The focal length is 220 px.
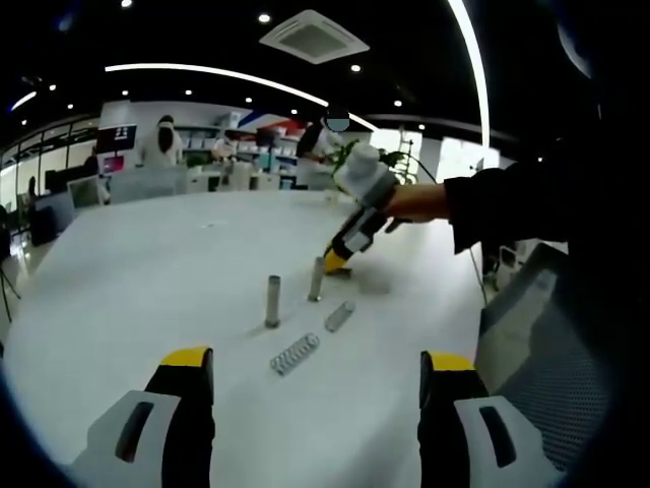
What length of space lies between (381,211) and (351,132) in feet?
18.922

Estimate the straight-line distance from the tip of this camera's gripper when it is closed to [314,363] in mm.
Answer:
77

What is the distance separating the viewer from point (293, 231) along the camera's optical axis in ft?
1.823

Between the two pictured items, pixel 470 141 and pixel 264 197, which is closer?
pixel 264 197

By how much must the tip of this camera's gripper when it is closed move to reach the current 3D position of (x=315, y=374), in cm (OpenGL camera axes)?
(-1.1, -4.9, -5.0)

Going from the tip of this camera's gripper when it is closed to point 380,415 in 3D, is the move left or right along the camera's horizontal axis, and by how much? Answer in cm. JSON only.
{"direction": "right", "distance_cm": 4.2}

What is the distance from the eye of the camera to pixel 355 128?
16.424 ft

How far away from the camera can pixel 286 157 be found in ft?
14.880

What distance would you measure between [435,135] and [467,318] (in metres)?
5.160

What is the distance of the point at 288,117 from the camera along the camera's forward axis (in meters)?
4.442

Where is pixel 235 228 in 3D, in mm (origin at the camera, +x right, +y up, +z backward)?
(-223, 58, -508)

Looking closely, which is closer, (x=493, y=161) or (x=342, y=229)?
(x=342, y=229)

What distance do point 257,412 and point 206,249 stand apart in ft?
1.072

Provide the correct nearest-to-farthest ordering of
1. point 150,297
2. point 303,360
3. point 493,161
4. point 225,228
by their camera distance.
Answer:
1. point 303,360
2. point 150,297
3. point 225,228
4. point 493,161

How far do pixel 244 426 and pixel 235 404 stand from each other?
0.069ft

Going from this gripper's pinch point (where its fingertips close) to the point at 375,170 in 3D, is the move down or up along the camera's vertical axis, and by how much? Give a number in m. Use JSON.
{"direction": "up", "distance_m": 0.165}

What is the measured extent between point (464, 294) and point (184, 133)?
4782 millimetres

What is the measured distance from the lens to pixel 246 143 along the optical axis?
3.829 meters

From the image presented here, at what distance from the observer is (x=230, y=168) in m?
2.692

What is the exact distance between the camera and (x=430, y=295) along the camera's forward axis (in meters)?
0.329

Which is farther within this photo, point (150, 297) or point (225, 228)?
point (225, 228)

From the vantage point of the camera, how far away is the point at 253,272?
318 mm

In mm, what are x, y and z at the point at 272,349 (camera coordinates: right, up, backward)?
(-48, -93, -186)

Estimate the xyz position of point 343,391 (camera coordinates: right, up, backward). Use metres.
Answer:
(0.017, -0.117, -0.152)

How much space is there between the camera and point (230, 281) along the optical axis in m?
0.285

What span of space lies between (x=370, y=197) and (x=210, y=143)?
4561mm

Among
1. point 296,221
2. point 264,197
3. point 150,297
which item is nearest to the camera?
point 150,297
